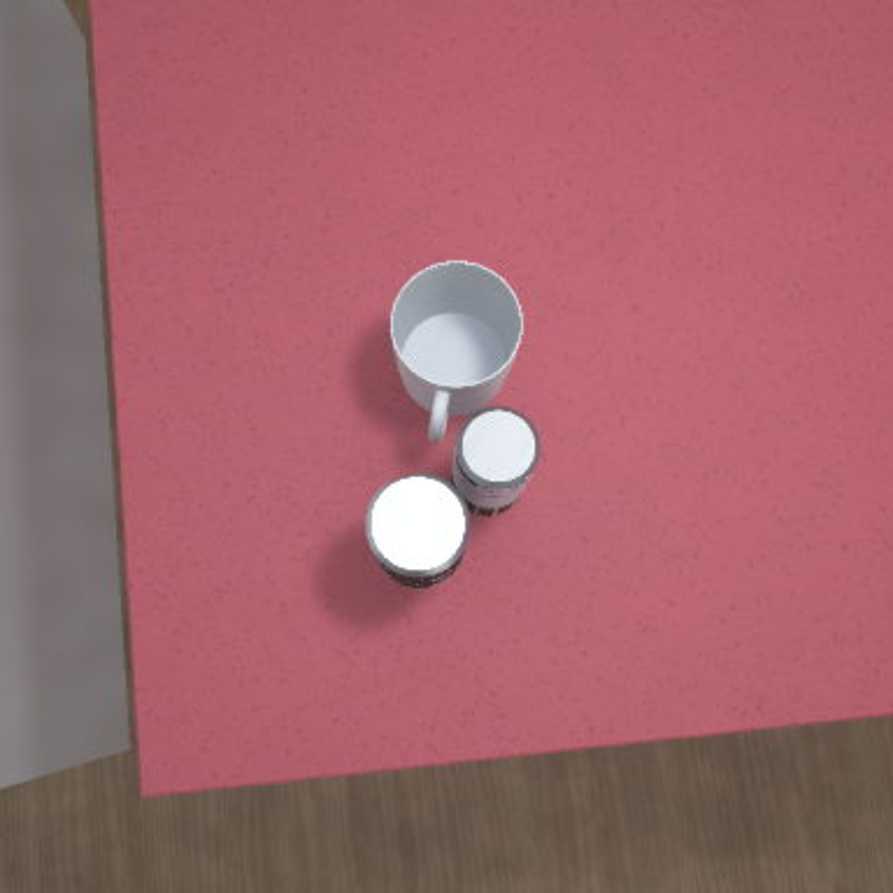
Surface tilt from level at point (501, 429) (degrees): 0
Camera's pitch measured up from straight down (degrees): 11
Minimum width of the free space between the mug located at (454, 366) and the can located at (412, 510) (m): 0.034
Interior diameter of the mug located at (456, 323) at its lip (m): 0.086
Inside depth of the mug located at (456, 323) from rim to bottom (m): 0.095
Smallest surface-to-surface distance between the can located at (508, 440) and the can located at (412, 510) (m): 0.009
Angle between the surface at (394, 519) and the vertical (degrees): 90
